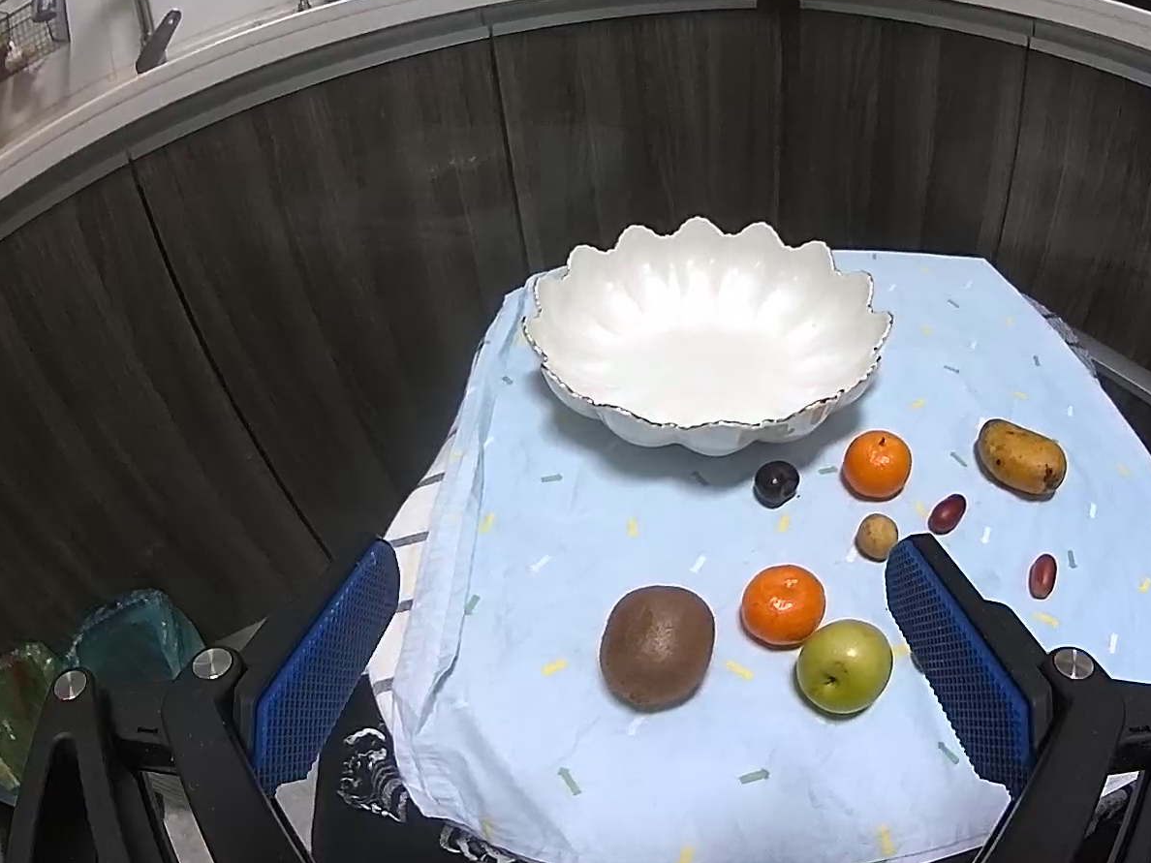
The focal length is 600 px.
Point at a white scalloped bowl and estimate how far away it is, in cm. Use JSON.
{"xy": [707, 331], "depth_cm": 53.3}
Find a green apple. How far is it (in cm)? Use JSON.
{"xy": [845, 663], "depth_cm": 24.4}
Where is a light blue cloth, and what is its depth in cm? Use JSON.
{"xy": [609, 785], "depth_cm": 23.7}
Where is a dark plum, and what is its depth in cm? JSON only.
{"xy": [776, 484], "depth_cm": 37.1}
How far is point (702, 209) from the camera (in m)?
0.846
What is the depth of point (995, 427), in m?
0.374
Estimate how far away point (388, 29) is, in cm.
48.4
